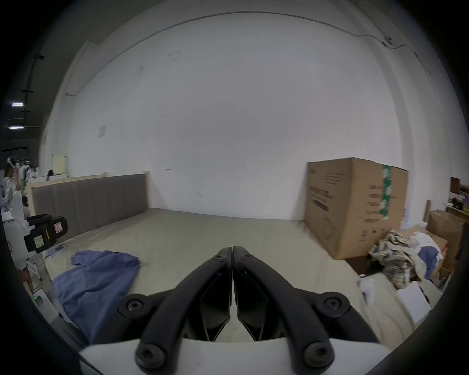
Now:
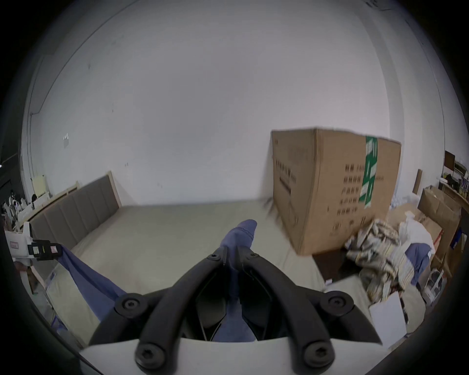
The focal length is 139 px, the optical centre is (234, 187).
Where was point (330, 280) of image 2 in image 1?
[363, 275]
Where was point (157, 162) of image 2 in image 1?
[202, 174]
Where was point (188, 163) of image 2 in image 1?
[233, 180]
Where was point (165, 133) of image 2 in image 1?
[216, 149]
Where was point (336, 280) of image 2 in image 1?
[367, 275]
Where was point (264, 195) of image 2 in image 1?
[297, 218]
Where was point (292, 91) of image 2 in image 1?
[326, 130]
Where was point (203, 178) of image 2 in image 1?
[244, 195]
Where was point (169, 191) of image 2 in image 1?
[207, 203]
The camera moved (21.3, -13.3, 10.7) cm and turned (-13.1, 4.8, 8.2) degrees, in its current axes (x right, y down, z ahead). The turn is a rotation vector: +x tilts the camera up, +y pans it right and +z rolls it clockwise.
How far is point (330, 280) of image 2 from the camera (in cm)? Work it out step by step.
Same point in image 1: (363, 275)
Lens distortion: too large to triangulate
Depth by eye ~ 35.4 cm
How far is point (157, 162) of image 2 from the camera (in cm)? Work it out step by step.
Same point in image 1: (202, 174)
Lens distortion: too large to triangulate
Depth by eye ~ 100.5 cm
